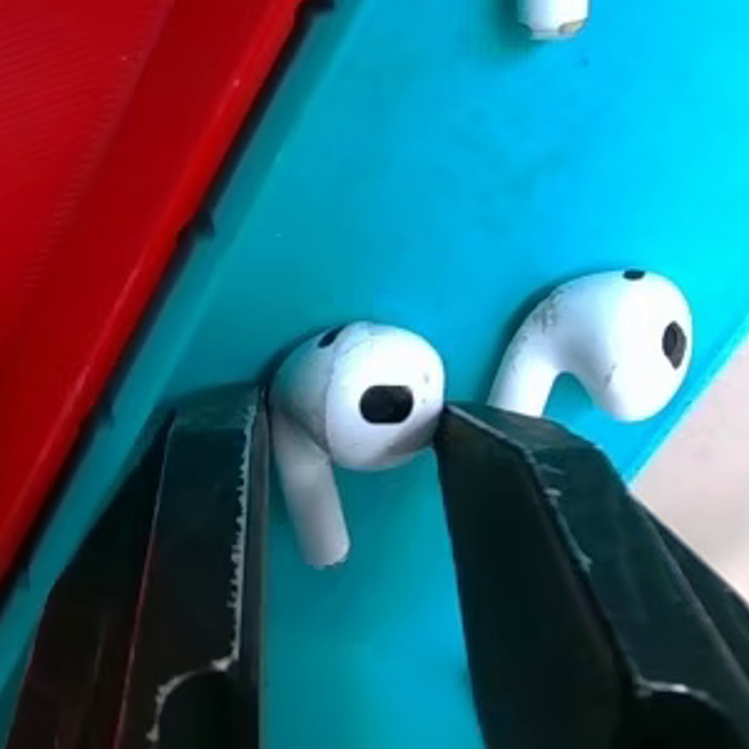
Give me a length estimate for the tiny glossy white earbud at <610, 329>. Tell me briefly.
Answer: I make the tiny glossy white earbud at <610, 329> about 1.9 centimeters.
Checking: how far is the tiny glossy white earbud at <610, 329> from my camera right now? Tell me briefly.
Answer: It's about 10.1 centimeters away.
How much is the width of the tiny glossy white earbud at <610, 329>? Tell me briefly.
Answer: 1.3 centimeters wide.
